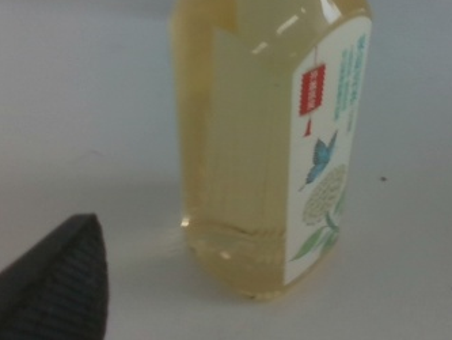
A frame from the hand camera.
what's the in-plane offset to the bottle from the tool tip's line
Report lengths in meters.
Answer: 0.006 left, 0.021 up
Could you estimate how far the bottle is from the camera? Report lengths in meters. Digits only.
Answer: 0.186
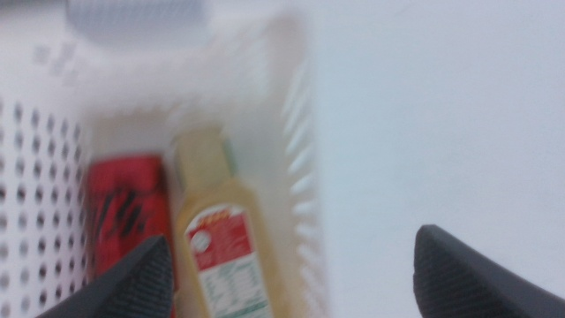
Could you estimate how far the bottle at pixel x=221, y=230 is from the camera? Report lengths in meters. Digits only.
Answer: 0.261
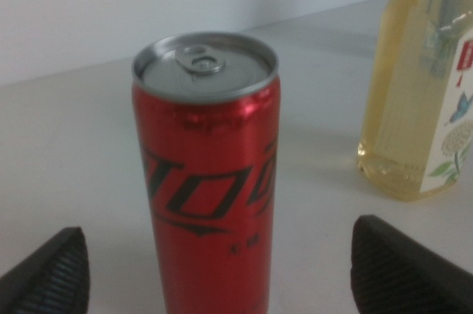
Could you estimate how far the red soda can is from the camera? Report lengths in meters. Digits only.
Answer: 0.138
